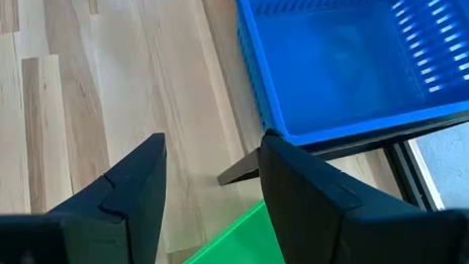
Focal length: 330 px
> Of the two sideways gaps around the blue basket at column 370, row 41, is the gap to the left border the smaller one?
No
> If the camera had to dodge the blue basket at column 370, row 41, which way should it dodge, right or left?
Left
